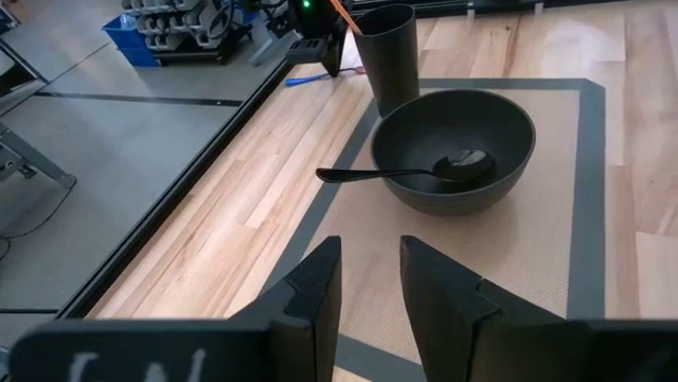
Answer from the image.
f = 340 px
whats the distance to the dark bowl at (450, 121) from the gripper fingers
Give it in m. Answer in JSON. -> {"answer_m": 0.315}
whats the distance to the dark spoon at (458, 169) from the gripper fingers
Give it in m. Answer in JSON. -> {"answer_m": 0.272}
